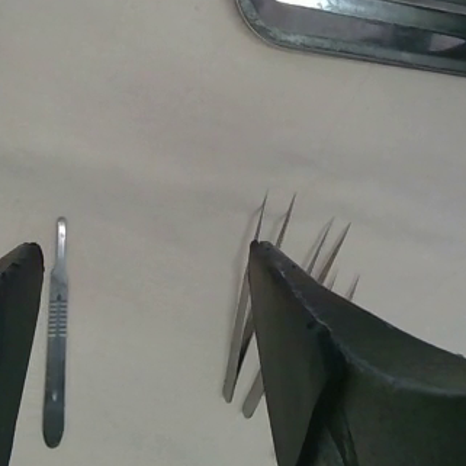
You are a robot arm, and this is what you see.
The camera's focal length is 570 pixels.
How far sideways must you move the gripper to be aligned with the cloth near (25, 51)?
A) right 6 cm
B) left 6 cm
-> B) left 6 cm
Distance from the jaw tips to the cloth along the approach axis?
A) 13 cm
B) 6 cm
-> A) 13 cm
